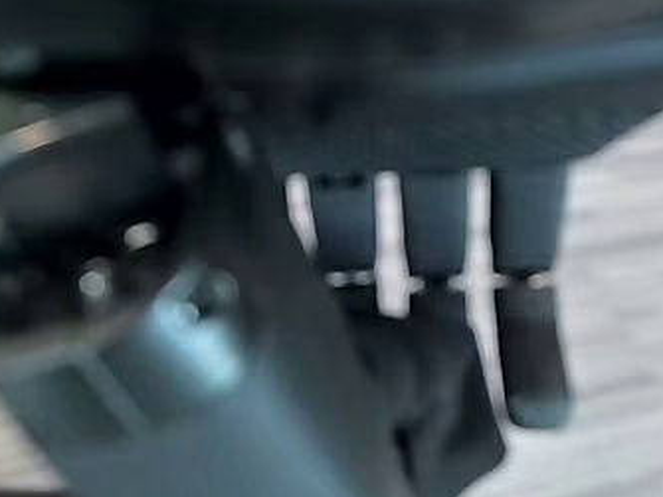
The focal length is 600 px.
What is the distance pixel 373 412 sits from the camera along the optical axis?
0.079 meters

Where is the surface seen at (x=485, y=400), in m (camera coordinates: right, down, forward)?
(0.035, 0.034, 0.130)

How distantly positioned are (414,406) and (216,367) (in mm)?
63

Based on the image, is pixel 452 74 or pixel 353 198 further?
pixel 353 198

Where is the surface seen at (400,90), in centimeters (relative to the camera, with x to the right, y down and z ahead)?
(0.7, -1.6, 6.1)

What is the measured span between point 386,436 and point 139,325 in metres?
0.042

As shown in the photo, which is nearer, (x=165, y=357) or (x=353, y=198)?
(x=165, y=357)

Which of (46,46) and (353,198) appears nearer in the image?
(46,46)

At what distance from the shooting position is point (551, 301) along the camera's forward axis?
0.488 feet

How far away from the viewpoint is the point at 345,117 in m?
0.067

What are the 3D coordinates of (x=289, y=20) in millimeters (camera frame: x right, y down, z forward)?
(-3, -20, 54)

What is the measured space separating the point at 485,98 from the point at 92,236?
4.1cm

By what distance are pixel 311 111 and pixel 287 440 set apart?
35 mm

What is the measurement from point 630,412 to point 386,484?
79.6 centimetres

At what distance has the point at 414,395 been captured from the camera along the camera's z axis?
0.369 ft

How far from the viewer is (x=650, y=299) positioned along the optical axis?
0.867 metres

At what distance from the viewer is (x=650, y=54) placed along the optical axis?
0.055 m

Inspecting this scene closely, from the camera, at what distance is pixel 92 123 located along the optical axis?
5.7cm

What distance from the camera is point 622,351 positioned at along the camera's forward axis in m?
0.805

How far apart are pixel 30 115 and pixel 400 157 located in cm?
4.0

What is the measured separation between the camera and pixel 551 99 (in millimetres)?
61
